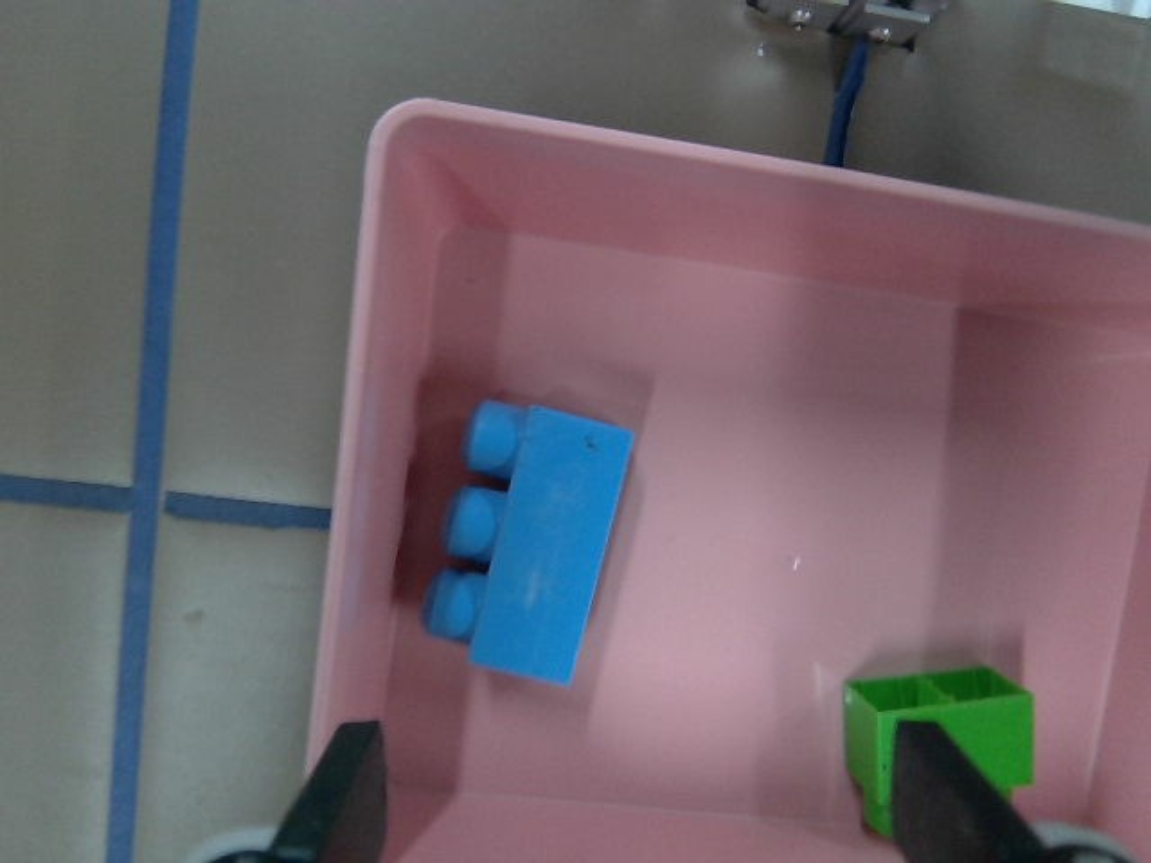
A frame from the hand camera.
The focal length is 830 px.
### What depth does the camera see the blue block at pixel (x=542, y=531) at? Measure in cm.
30.0cm.

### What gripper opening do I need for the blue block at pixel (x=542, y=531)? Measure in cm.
5.8cm.

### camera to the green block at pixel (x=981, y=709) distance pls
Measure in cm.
31.9cm.

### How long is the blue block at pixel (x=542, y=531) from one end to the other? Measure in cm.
9.5cm.

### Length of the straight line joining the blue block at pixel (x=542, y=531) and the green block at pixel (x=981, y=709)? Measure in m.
0.182m.

